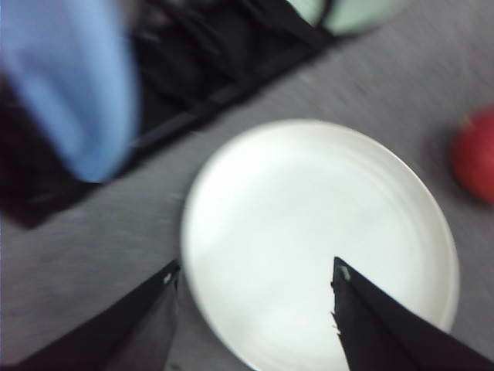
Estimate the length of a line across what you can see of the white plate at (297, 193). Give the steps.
Physical size ≈ 20.8 cm
Opposite edges: (192, 291), (432, 197)
Size in pixels = √((432 − 192)² + (291 − 197)²) = 258 px
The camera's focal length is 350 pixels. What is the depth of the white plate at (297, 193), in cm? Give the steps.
Depth = focal length × physical size ÷ size in pixels = 350 × 20.8 ÷ 258 = 28.2 cm
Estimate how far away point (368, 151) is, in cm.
31.3
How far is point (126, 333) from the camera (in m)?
0.080
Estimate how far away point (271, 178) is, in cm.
30.8
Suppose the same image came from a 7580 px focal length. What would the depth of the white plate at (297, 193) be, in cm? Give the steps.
Depth = focal length × physical size ÷ size in pixels = 7580 × 20.8 ÷ 258 = 611.1 cm
